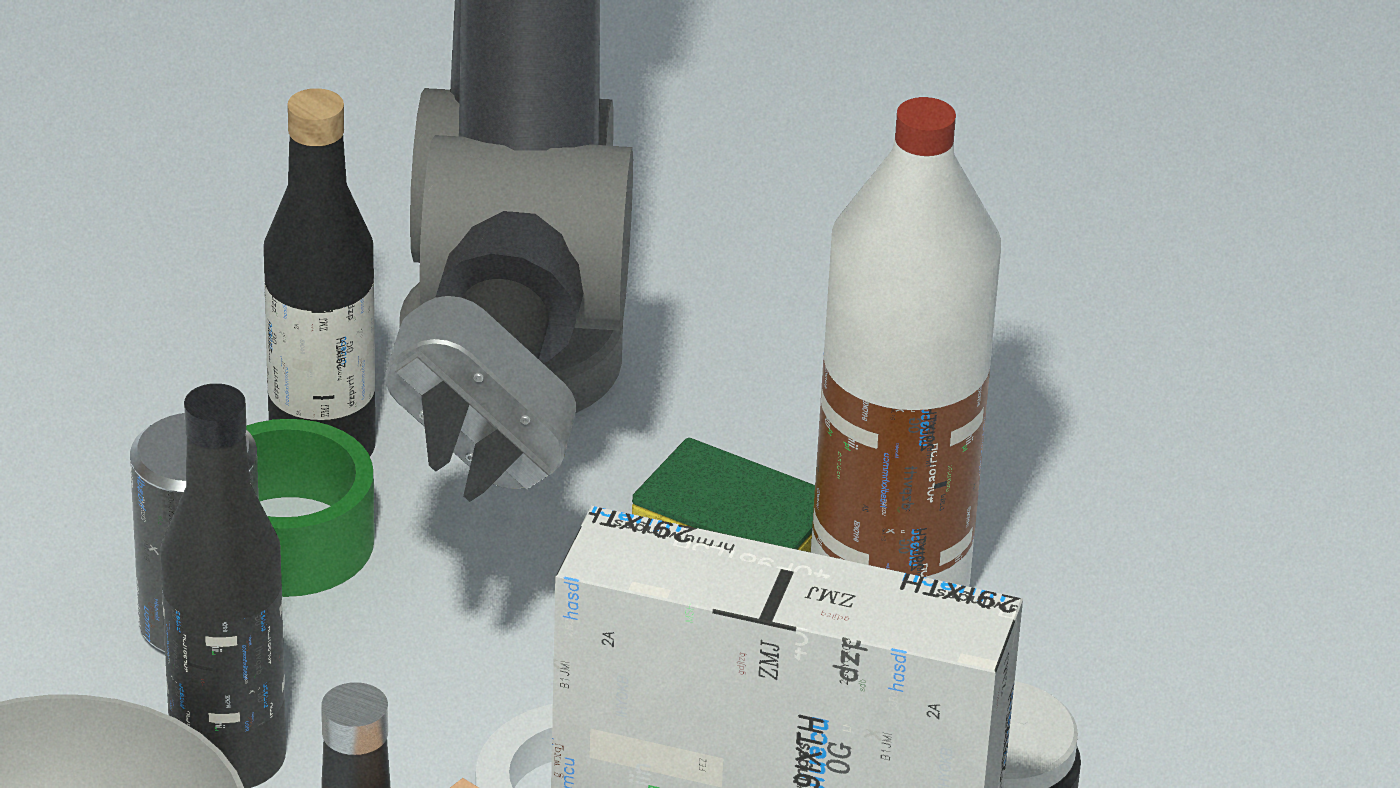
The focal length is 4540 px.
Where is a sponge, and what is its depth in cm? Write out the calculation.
Pixel: (728, 497)
Edges: (652, 474), (812, 508)
Apparent size = √((812 - 652)² + (508 - 474)²) = 164 px
Real size ≈ 9.2 cm
Distance = focal length × real size / apparent size = 4540 × 9.2 / 164 = 254.7 cm
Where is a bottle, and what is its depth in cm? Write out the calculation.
Pixel: (320, 282)
Edges: (264, 273), (373, 271)
Apparent size = √((373 - 264)² + (273 - 271)²) = 109 px
Real size ≈ 5.9 cm
Distance = focal length × real size / apparent size = 4540 × 5.9 / 109 = 245.7 cm
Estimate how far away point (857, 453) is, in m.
2.385
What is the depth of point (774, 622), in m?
1.993
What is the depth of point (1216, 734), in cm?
239.9
